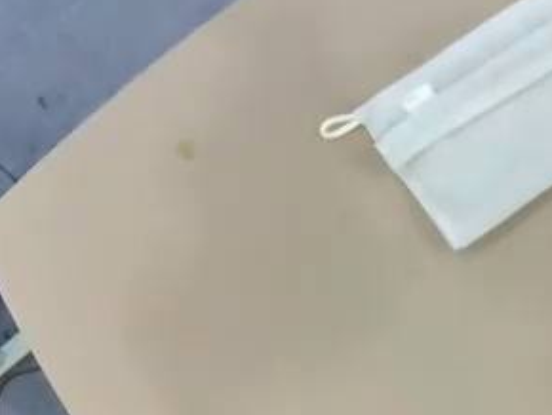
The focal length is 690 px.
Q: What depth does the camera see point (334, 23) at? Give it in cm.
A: The camera is 67.6 centimeters from point (334, 23).
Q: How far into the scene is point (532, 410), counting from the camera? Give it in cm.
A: 56.7 centimeters.
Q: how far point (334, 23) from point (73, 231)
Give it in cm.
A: ~33.9 centimeters
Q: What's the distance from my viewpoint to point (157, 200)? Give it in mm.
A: Depth: 689 millimeters.
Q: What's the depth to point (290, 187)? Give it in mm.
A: It's roughly 657 millimeters from the lens.
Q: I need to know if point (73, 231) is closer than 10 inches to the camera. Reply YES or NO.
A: NO
